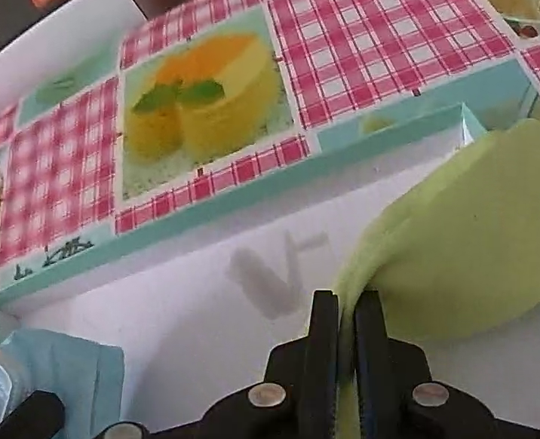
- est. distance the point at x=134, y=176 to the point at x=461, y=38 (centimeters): 20.0
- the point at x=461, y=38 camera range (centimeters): 21.7
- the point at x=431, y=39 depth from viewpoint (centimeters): 22.5
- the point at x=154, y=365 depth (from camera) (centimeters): 20.5
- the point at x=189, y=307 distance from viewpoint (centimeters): 21.1
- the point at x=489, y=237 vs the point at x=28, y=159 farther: point at x=28, y=159
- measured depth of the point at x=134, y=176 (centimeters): 26.6
